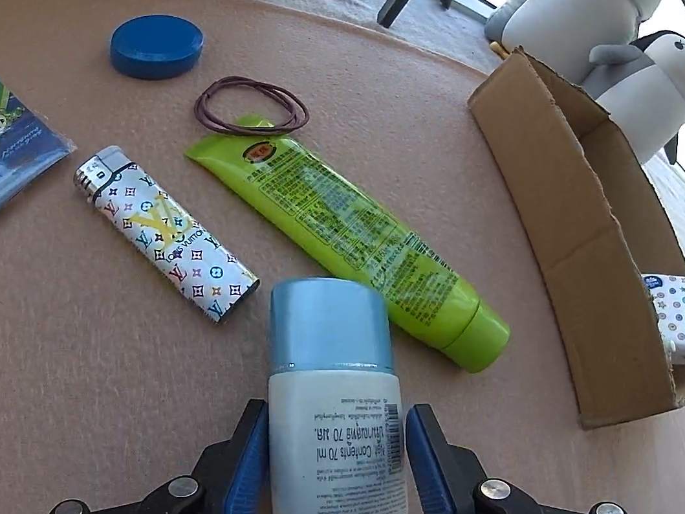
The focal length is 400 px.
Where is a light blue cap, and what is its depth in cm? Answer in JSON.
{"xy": [331, 327], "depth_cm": 11.3}
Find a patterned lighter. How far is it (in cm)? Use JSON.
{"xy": [163, 234], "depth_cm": 12.2}
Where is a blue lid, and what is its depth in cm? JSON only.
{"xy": [157, 46], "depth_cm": 15.0}
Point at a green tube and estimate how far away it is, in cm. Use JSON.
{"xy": [351, 234], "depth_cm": 15.6}
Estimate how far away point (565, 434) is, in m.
0.187
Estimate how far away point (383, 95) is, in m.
0.226
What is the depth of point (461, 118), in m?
0.257
